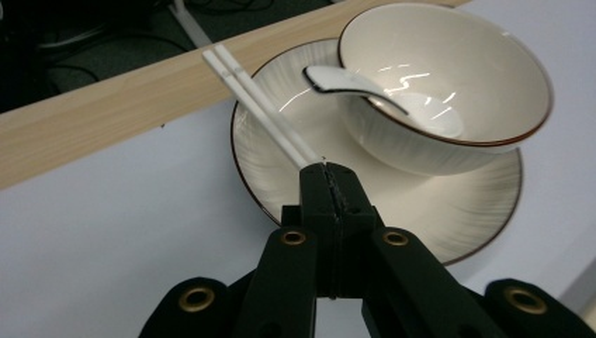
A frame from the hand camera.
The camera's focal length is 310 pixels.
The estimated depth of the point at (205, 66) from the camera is 29 cm.
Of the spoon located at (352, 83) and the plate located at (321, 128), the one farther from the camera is the plate.
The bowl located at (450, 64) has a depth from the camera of 20 cm.
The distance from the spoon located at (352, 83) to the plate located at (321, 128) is 9 cm.
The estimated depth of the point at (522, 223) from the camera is 20 cm.
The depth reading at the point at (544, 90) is 16 cm.
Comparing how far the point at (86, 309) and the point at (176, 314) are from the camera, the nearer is the point at (176, 314).
